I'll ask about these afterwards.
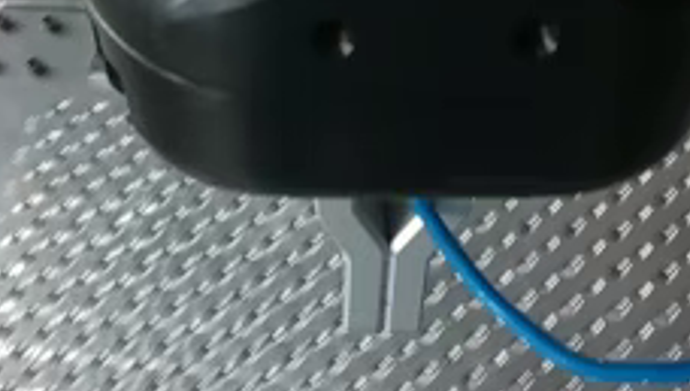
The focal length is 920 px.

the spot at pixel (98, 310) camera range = 42.9 centimeters
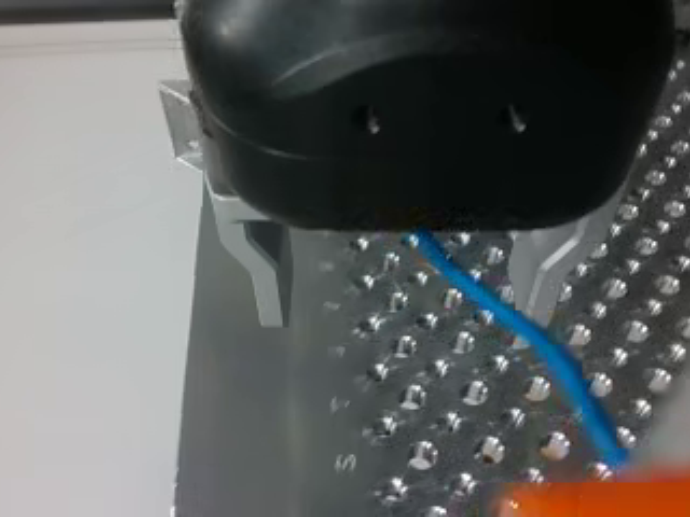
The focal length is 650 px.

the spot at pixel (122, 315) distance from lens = 28.2 centimeters
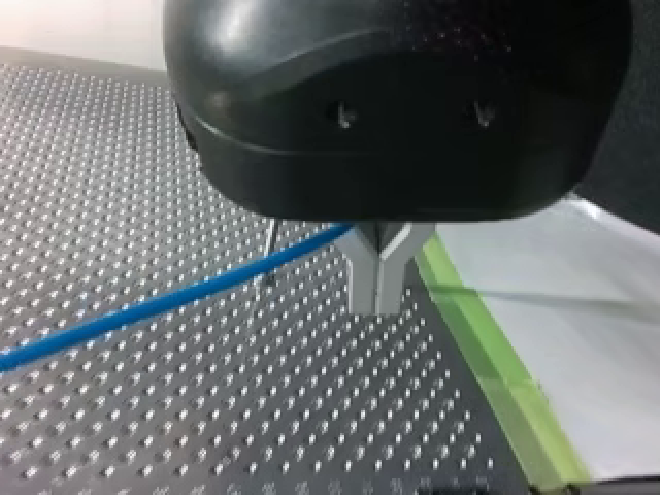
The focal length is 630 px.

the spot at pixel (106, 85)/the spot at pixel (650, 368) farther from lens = the spot at pixel (106, 85)
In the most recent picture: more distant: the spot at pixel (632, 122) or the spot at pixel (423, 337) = the spot at pixel (632, 122)
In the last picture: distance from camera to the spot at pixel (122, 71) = 84.0 centimeters
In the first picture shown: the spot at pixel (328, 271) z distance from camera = 42.9 centimeters
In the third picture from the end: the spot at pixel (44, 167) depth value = 47.7 centimeters
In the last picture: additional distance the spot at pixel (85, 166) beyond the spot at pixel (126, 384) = 21.5 centimeters
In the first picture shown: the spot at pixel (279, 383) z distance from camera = 40.2 centimeters
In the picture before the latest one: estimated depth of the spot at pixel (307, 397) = 20.7 centimeters
